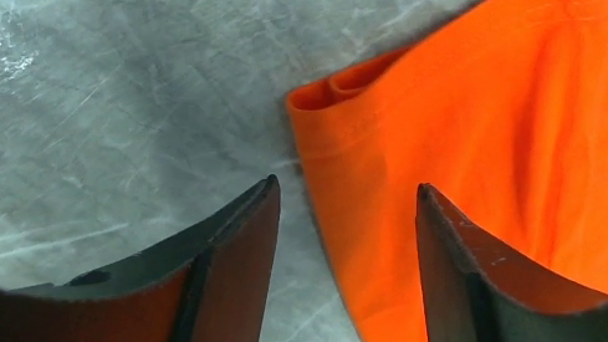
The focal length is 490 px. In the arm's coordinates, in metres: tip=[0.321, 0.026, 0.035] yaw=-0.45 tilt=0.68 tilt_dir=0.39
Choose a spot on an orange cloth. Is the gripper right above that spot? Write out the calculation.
Orange cloth: at (584, 112)
Going straight down, the gripper lands at: (322, 167)
Gap right in the picture: about 0.118 m
Gap up in the picture: about 0.004 m
Picture right, in the arm's axes = (cos(yaw), sin(yaw)) = (cos(-0.45), sin(-0.45)) = (0.900, -0.435)
Picture up, in the arm's axes = (-sin(yaw), cos(yaw)) = (0.435, 0.900)
Move = gap right * picture right + gap up * picture up = 0.118 * (0.900, -0.435) + 0.004 * (0.435, 0.900) = (0.108, -0.048) m
Goal = tip + move = (0.321, 0.026) + (0.108, -0.048) = (0.429, -0.022) m
Length of the move = sqrt(0.108^2 + (-0.048)^2) = 0.118 m
Lined up (within 0.02 m)? 0.118 >= 0.02, so no
